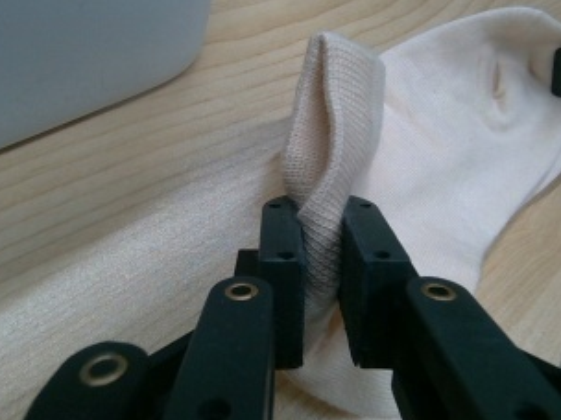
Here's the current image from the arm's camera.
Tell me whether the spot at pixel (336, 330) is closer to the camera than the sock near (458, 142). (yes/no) yes
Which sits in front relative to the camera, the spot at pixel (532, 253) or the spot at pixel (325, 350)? the spot at pixel (325, 350)
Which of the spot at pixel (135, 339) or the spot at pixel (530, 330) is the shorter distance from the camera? the spot at pixel (135, 339)
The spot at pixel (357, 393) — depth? ~86mm
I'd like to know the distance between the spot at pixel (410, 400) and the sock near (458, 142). ~127mm
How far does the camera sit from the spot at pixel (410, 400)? ~67mm
